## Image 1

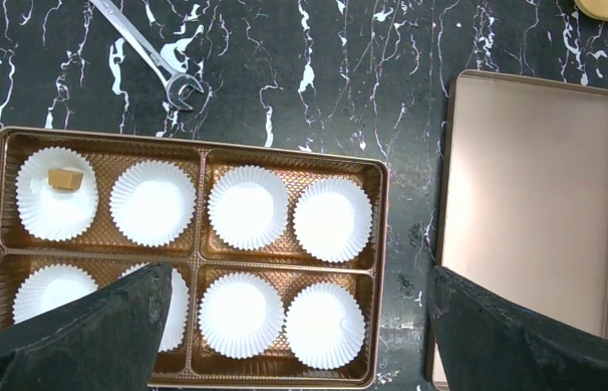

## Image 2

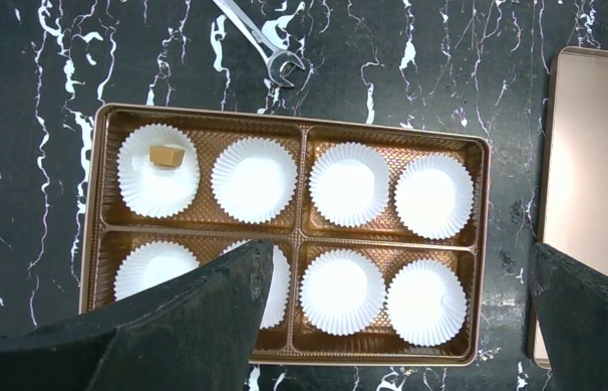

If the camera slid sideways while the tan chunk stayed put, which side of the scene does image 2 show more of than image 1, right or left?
left
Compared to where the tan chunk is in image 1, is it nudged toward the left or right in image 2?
right
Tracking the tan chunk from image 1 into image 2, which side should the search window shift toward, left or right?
right
